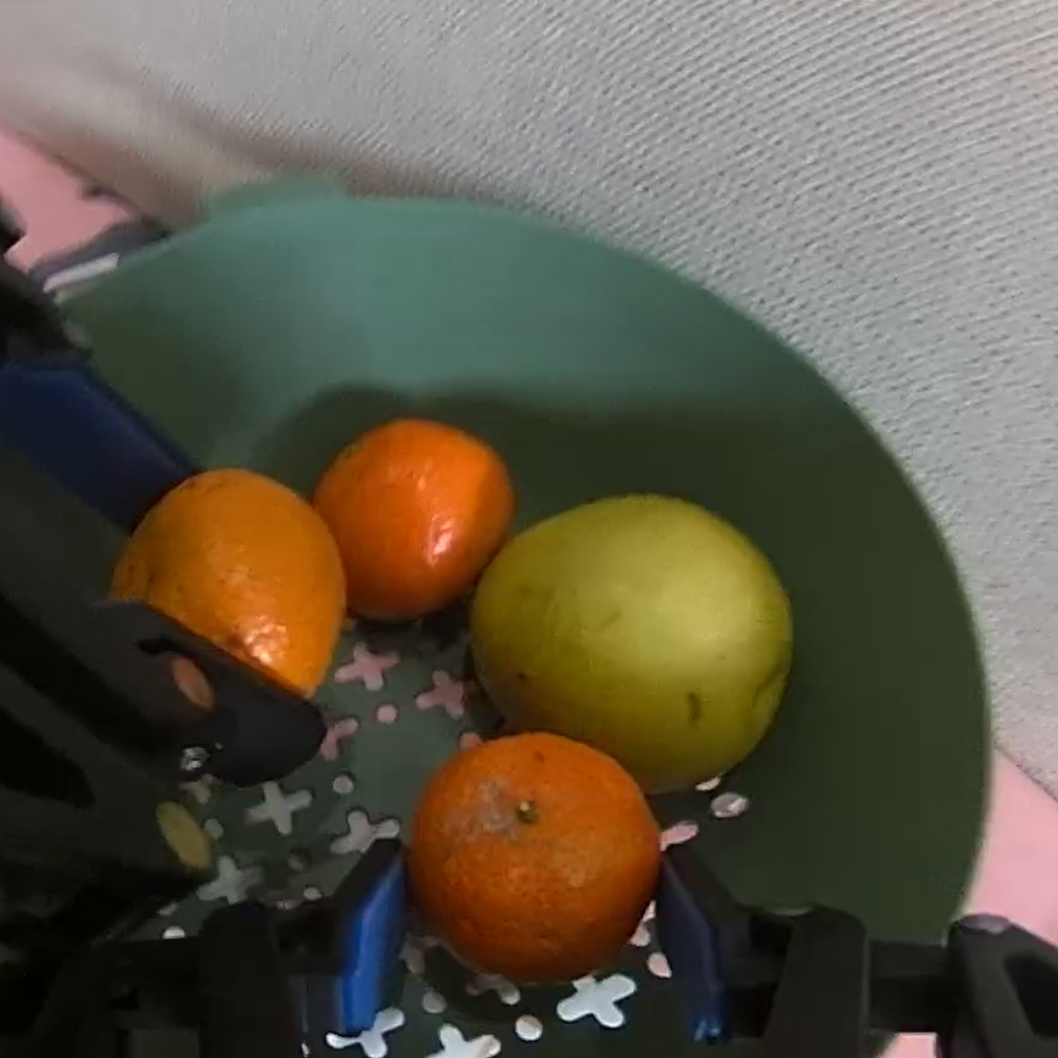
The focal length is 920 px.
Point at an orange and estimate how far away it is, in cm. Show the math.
Position in the image: (532, 858)
Endpoints: (409, 857), (659, 857)
Size in pixels = 659 - 409 = 250 px
Real size ~ 3.6 cm
Distance = focal length * real size / size in pixels = 920 * 3.6 / 250 = 13.2 cm
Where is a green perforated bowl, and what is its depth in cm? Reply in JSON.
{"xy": [308, 314], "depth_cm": 18.6}
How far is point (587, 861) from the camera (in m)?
0.12
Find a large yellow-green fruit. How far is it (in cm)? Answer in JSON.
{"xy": [633, 627], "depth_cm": 16.2}
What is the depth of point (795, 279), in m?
0.19
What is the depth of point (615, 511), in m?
0.18
